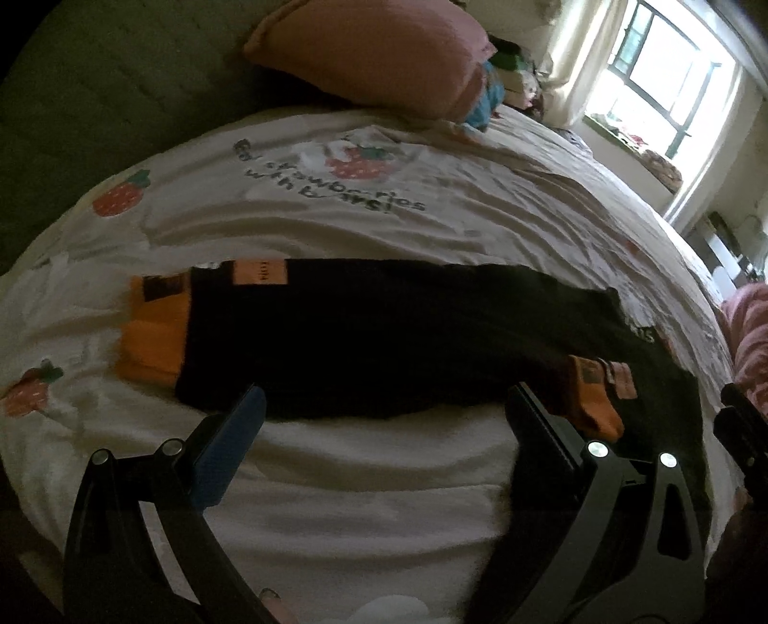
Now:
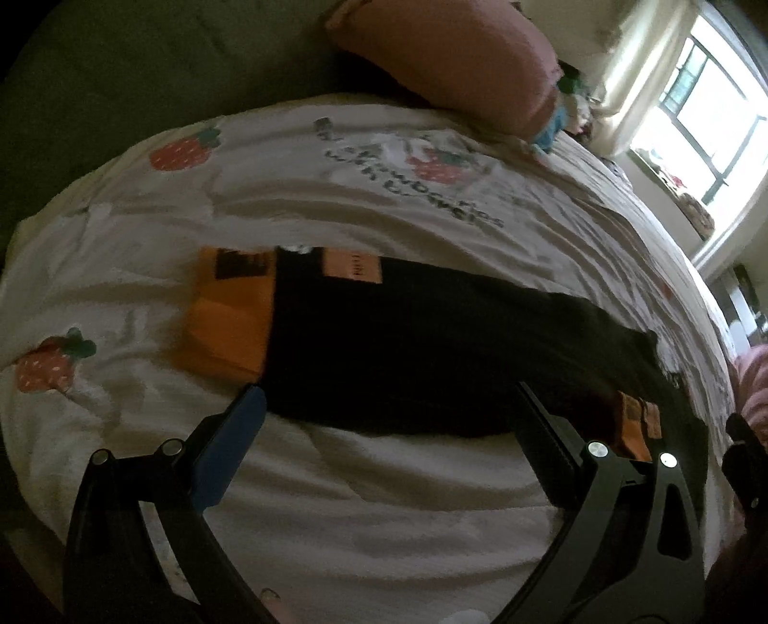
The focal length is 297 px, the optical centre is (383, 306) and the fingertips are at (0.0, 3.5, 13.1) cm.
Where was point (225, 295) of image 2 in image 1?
[153, 315]
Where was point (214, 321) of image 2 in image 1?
[144, 336]
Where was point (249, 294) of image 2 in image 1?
[171, 311]
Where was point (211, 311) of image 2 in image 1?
[142, 329]
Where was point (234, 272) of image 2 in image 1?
[158, 294]
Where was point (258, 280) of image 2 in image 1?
[177, 297]
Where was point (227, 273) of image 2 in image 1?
[153, 296]
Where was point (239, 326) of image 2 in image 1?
[164, 338]
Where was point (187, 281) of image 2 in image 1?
[126, 308]
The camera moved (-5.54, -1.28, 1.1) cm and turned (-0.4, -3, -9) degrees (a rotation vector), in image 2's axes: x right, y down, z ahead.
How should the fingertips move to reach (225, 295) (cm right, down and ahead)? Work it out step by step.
In image 1: (153, 315)
Lens distortion: too large to triangulate
Estimated depth ≈ 15.0 cm
Right of the camera ≈ -8.9 cm
Down from the camera ≈ -0.6 cm
From the fingertips = (right, down, depth) - fingertips = (-8.9, -0.6, 15.0) - (0.0, 3.5, 13.1) = (-8.9, -4.1, 1.9) cm
Would the fingertips close on that exact spot? no
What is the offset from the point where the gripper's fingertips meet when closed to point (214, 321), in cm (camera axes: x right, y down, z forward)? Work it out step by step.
In image 1: (144, 336)
Lens distortion: too large to triangulate
Estimated depth ≈ 13.8 cm
Right of the camera ≈ -8.9 cm
Down from the camera ≈ 0.8 cm
From the fingertips = (right, down, depth) - fingertips = (-8.9, 0.8, 13.8) - (0.0, 3.5, 13.1) = (-8.9, -2.7, 0.7) cm
Would the fingertips close on that exact spot? no
